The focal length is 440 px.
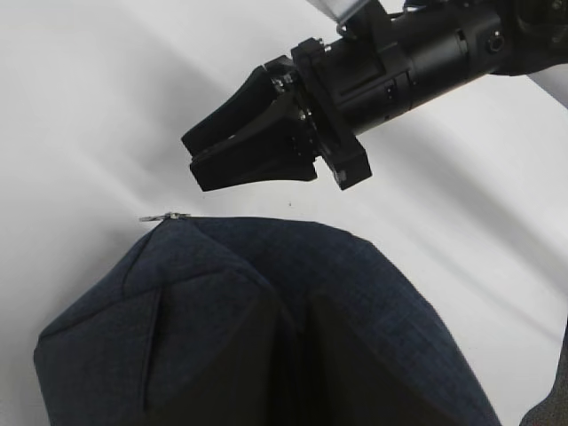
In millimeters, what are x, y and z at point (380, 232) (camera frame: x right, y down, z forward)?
(89, 31, 400)

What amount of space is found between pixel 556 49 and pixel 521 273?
11.09 inches

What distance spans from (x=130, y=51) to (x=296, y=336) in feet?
1.216

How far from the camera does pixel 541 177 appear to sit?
1.674ft

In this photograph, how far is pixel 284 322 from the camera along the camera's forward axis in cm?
9.9

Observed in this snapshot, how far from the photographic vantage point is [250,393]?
0.228 ft

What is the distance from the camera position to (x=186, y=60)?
417 millimetres

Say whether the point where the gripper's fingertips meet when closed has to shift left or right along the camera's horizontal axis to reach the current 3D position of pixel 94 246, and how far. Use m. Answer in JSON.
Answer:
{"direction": "left", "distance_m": 0.138}

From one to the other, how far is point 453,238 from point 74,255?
33.2cm

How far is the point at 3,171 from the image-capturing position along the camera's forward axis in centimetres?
31.7

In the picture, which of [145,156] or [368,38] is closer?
[368,38]

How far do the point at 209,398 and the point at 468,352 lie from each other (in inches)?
14.45

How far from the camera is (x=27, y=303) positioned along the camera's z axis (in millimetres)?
285

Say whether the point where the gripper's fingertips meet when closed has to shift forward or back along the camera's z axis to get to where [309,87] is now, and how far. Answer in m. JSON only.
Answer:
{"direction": "forward", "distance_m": 0.100}

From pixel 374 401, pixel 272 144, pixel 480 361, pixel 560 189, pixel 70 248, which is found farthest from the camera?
pixel 560 189

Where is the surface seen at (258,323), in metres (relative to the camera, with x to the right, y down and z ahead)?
(-0.005, 0.027, 0.095)

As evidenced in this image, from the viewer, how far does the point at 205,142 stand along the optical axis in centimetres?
26.6

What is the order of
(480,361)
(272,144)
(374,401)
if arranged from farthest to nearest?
(480,361)
(272,144)
(374,401)

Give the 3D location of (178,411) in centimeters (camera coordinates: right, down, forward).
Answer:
(-1.5, 3.1, 6.3)

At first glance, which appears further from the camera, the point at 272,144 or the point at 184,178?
the point at 184,178

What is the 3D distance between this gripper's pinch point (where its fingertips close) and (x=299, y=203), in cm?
26.8

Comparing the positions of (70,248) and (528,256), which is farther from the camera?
(528,256)

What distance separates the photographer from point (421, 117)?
486 mm

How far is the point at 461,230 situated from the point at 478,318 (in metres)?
0.085

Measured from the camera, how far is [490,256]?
0.432m

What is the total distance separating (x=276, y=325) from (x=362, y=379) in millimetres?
26

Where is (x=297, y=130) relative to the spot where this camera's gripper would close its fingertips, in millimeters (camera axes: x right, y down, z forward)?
(4, -69, 95)
